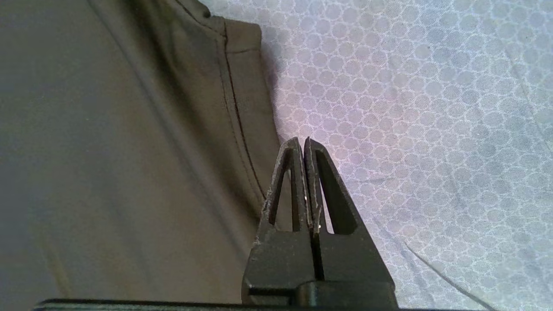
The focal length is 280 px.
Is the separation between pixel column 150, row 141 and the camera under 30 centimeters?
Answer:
Yes.
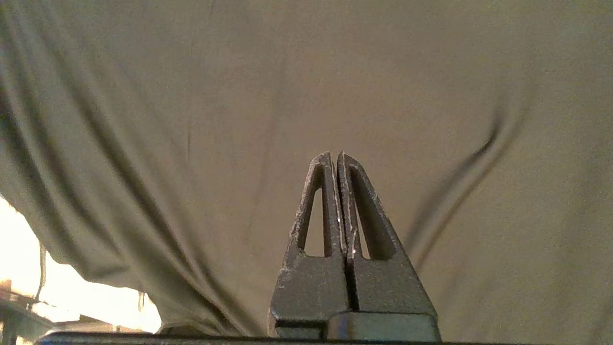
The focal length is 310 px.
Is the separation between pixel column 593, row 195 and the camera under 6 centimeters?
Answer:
No.
